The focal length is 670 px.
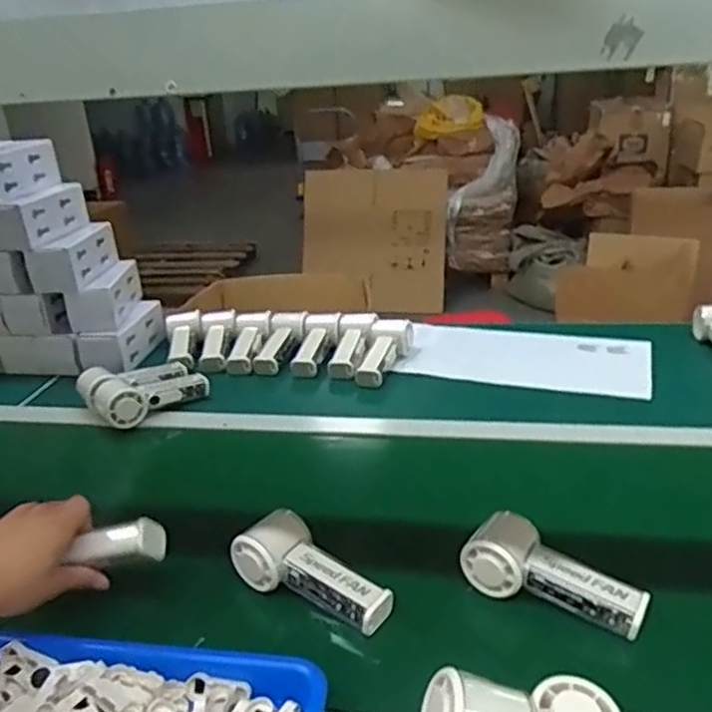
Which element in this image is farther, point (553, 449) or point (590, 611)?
point (553, 449)

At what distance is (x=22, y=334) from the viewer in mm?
1080

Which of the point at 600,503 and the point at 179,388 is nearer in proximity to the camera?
the point at 600,503

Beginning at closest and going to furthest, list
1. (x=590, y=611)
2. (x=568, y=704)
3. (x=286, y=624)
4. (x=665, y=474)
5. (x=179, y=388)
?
(x=568, y=704)
(x=590, y=611)
(x=286, y=624)
(x=665, y=474)
(x=179, y=388)

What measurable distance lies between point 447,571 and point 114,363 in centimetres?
68.1

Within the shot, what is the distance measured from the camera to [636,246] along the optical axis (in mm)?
2344

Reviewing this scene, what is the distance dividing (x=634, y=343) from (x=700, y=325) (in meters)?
0.104

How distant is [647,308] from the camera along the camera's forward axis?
89.37 inches

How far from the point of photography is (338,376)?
1028mm

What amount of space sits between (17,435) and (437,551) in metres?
0.681

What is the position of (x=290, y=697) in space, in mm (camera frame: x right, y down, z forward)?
(-49, 255, 504)

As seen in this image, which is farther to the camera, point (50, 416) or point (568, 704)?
point (50, 416)

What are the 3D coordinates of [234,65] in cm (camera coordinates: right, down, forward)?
(-6.3, -15.2, 35.2)

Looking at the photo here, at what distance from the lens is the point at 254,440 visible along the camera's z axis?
913mm

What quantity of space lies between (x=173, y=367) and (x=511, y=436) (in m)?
0.509

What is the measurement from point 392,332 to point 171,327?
39.1 centimetres

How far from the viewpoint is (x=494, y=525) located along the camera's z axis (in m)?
0.629

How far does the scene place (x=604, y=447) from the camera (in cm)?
85.0

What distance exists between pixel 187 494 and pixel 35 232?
466 mm

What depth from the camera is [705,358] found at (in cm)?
100.5

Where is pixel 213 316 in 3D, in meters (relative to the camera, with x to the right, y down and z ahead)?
(-0.244, -0.068, 1.157)

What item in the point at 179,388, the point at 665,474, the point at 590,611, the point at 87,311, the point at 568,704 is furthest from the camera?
the point at 87,311

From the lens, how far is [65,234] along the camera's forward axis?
3.588 feet
